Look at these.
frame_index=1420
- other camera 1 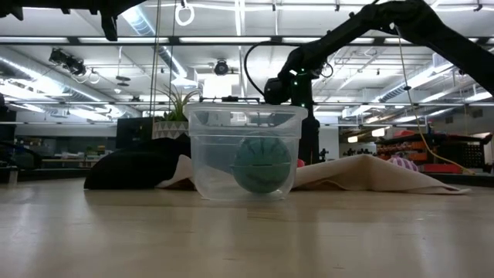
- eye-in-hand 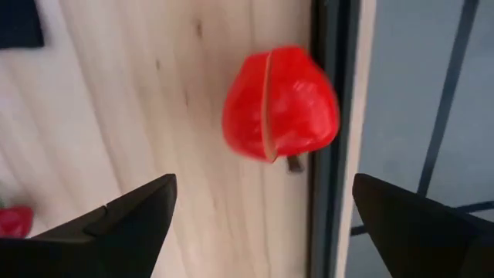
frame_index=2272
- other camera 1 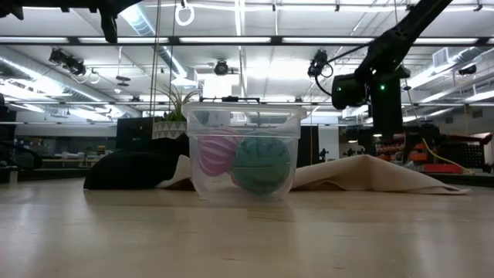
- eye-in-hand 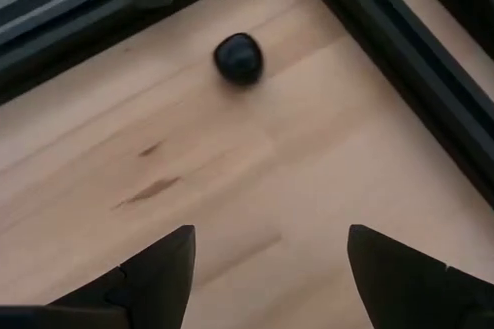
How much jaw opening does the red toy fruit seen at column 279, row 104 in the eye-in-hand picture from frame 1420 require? It measures about 5.6 cm.
